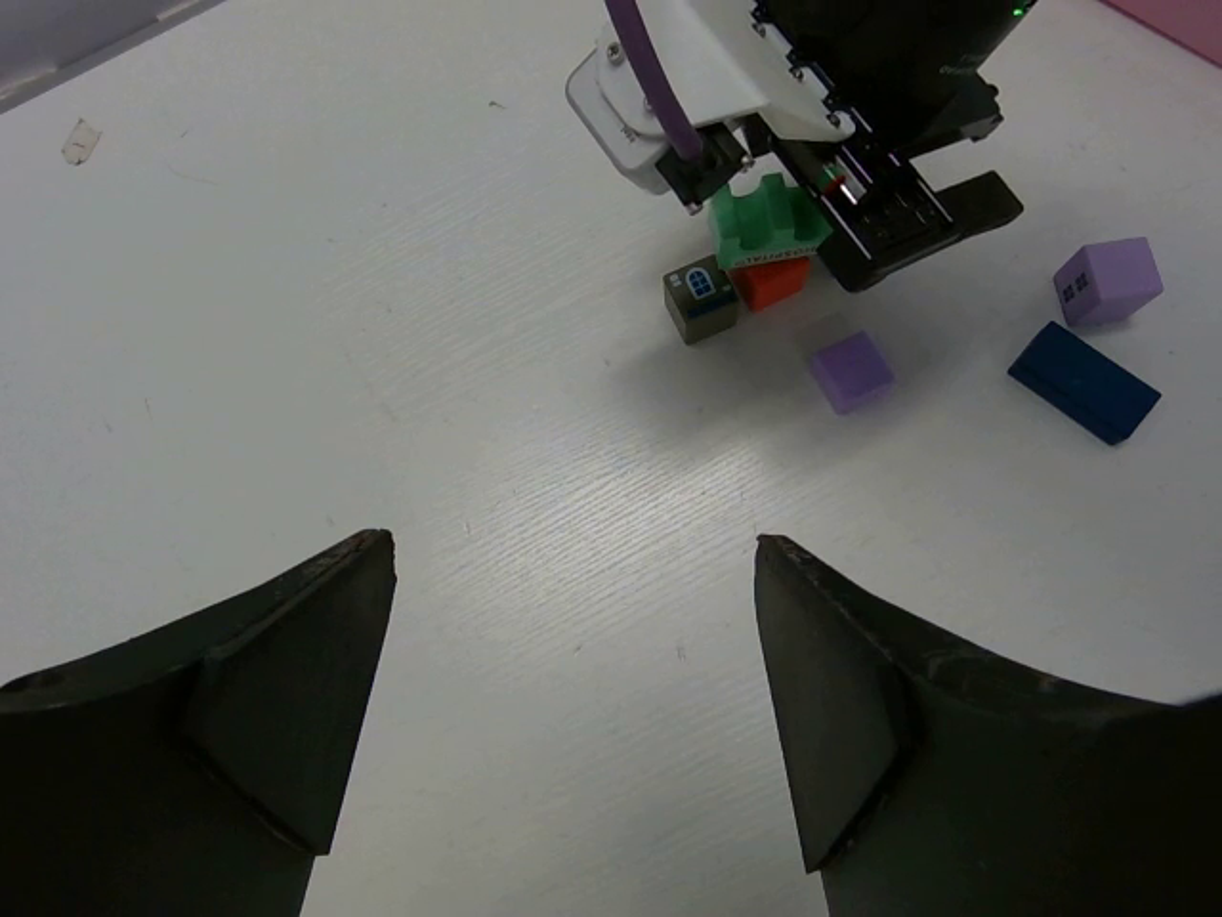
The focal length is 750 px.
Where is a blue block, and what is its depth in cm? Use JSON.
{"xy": [1096, 392], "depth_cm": 35.1}
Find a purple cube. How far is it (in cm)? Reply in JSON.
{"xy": [1110, 277], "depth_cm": 34.7}
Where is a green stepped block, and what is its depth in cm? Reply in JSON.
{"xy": [774, 224], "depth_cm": 34.0}
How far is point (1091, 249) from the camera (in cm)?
35.2
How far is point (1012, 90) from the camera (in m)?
0.409
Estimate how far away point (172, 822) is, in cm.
7.5
